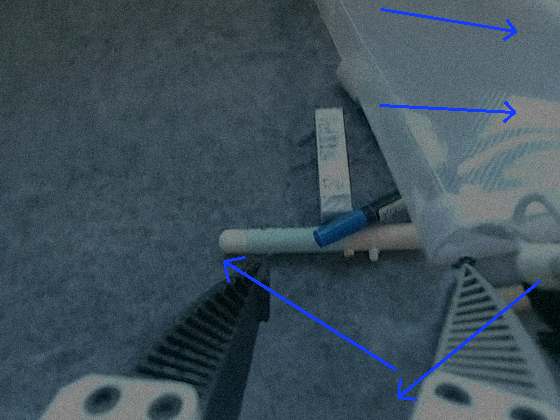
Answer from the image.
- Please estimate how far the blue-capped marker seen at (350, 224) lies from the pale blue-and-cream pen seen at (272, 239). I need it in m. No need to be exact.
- 0.04 meters
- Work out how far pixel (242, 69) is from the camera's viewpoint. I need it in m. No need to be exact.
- 0.26 meters
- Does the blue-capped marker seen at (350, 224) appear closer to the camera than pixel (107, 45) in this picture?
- yep
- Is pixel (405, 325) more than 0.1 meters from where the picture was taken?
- yep
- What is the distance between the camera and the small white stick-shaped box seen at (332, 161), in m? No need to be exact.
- 0.21 meters
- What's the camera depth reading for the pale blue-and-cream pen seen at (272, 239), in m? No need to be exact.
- 0.20 meters
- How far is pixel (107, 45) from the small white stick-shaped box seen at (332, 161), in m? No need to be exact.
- 0.18 meters
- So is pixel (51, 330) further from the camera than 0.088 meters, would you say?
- yep
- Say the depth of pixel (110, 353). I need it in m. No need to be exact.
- 0.18 meters
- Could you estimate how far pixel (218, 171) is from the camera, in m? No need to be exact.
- 0.23 meters
